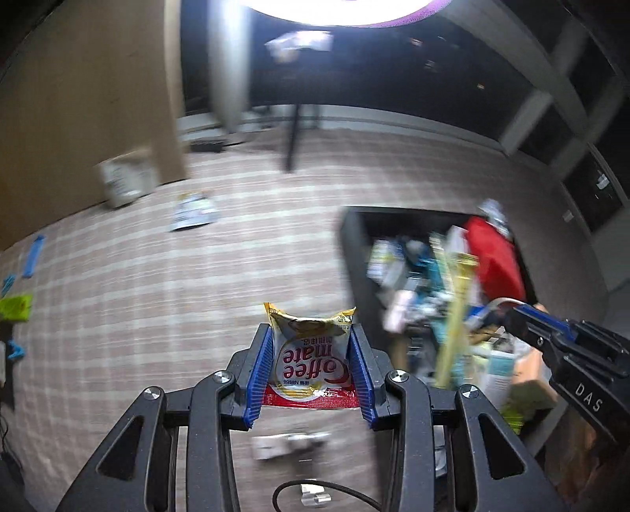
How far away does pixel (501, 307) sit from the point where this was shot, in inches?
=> 9.1 in
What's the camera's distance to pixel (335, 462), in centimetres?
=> 18.7 cm
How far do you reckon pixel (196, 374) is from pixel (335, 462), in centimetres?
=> 16.9 cm
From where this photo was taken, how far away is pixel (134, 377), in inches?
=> 7.4 in
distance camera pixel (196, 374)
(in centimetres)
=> 20.7 cm
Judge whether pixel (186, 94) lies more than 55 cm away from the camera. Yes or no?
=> No
